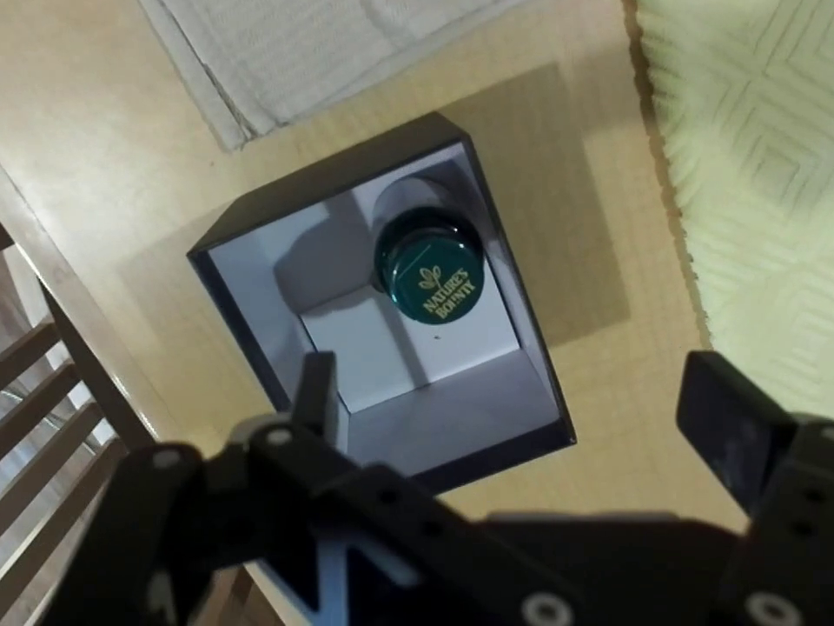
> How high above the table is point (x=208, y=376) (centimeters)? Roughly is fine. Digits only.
0
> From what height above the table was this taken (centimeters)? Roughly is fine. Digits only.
36
